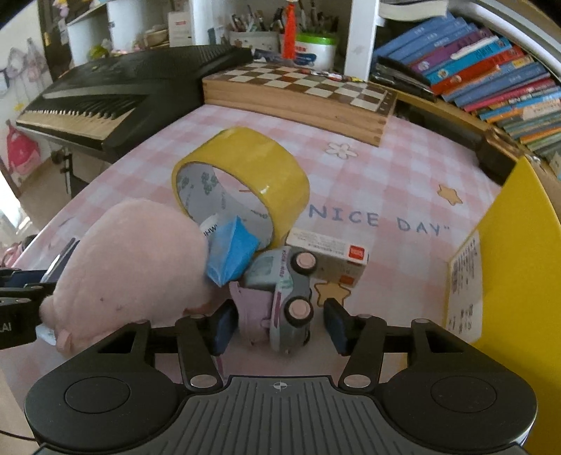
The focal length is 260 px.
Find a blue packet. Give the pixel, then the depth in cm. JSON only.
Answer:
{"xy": [231, 252], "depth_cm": 13.5}

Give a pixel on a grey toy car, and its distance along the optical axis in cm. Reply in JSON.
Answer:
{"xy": [291, 298], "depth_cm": 11.6}

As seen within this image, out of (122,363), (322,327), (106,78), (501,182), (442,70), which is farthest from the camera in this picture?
(106,78)

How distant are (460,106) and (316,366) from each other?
1.728 feet

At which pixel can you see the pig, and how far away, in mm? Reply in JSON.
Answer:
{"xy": [130, 266], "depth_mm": 102}

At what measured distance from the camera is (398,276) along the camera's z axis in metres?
0.189

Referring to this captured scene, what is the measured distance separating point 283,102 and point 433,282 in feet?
0.942

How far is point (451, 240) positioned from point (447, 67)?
375 mm

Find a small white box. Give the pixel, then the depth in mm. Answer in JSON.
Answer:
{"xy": [333, 263], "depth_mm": 167}

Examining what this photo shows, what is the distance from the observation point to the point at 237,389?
5.4cm

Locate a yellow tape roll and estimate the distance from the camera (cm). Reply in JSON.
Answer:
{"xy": [245, 175], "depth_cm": 13.9}

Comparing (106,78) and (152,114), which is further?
(106,78)

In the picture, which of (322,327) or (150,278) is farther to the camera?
(322,327)

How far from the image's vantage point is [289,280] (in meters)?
0.124

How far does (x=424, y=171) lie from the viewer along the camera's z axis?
0.285 meters

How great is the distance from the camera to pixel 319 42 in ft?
1.337

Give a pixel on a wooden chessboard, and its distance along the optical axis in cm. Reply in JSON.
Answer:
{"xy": [302, 91], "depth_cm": 30.5}

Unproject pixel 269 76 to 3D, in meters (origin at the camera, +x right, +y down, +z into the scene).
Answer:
(-0.019, -0.255, 0.346)

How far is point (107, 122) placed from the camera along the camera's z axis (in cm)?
33.0

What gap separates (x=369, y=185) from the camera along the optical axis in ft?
0.841

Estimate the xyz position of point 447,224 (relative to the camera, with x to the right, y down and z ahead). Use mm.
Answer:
(169, -18, 229)

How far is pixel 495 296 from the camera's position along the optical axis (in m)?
0.107

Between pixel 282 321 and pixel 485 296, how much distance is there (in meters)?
0.120
